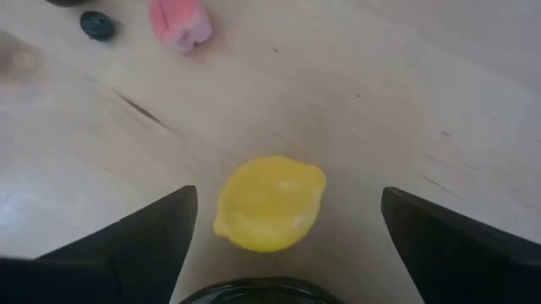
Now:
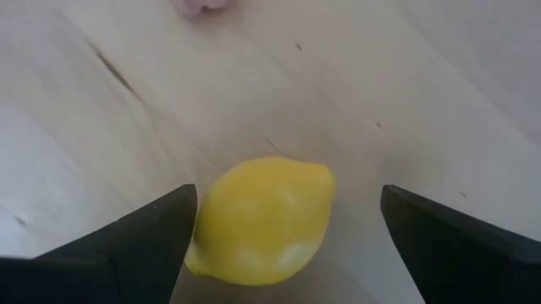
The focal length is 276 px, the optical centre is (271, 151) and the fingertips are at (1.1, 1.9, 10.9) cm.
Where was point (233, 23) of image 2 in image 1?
[221, 48]
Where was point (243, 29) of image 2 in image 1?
[230, 51]
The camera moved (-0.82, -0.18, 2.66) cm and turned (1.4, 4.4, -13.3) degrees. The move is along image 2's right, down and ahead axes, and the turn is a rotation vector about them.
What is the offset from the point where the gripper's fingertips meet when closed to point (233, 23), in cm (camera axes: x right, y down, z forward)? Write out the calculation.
Match in image 1: (221, 48)
Lens distortion: small
Corrected for the turn = (221, 48) rotated by (-1.4, -4.4, 13.3) degrees = (224, 43)
Parallax in y = 43 − 23 = 20 px
Pixels from centre = 43 − 151 = -108 px
Depth = (focal length × move down − pixels from centre × move ahead) ÷ parallax = (276 × (-0.18) − (-108) × 2.66) ÷ 20 = (-49.68 − (-287.28)) ÷ 20 = 237.6 ÷ 20 = 11.9 cm
Right of the camera = (x − centre x) × depth ÷ focal length = (233 − 271) × 11.9 ÷ 276 = -1.6 cm
Down from the camera = (y − centre y) × depth ÷ focal length = (23 − 151) × 11.9 ÷ 276 = -5.5 cm
Offset = (right, down, depth) − fingertips = (-1.6, -5.5, 11.9) − (1.1, 1.9, 10.9) = (-2.7, -7.4, 1.0) cm
If I closed now, would that point be between the fingertips? no
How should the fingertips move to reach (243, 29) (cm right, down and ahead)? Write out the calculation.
Match in image 1: (230, 51)
Lens distortion: small
Corrected for the turn = (230, 51) rotated by (-1.4, -4.4, 13.3) degrees = (232, 48)
Parallax in y = 48 − 29 = 19 px
Pixels from centre = 48 − 151 = -103 px
Depth = (focal length × move down − pixels from centre × move ahead) ÷ parallax = (276 × (-0.18) − (-103) × 2.66) ÷ 19 = (-49.68 − (-273.98)) ÷ 19 = 224.3 ÷ 19 = 11.8 cm
Right of the camera = (x − centre x) × depth ÷ focal length = (243 − 271) × 11.8 ÷ 276 = -1.2 cm
Down from the camera = (y − centre y) × depth ÷ focal length = (29 − 151) × 11.8 ÷ 276 = -5.2 cm
Offset = (right, down, depth) − fingertips = (-1.2, -5.2, 11.8) − (1.1, 1.9, 10.9) = (-2.3, -7.1, 0.9) cm
If I closed now, would that point be between the fingertips? no
